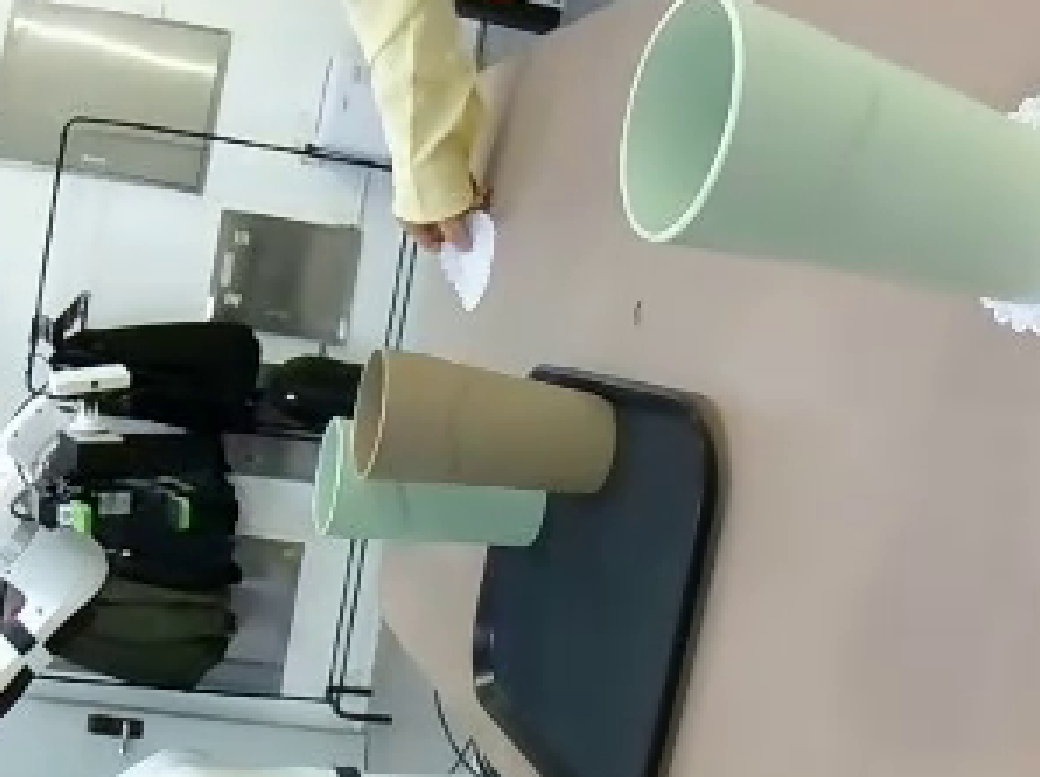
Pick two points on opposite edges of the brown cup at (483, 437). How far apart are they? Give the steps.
Actual size ≈ 7.0 cm
Endpoints: (478, 485), (492, 374)
Apparent size = √((492 − 478)² + (485 − 374)²) = 112 px
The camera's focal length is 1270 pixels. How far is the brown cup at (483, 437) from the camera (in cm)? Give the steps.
Distance = focal length × actual size / apparent size = 1270 × 7.0 / 112 = 79.4 cm
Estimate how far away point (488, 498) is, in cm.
89.6
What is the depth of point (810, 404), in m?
0.582
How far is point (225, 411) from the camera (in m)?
4.345
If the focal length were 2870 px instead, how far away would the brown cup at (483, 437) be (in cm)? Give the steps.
Distance = focal length × actual size / apparent size = 2870 × 7.0 / 112 = 179.4 cm
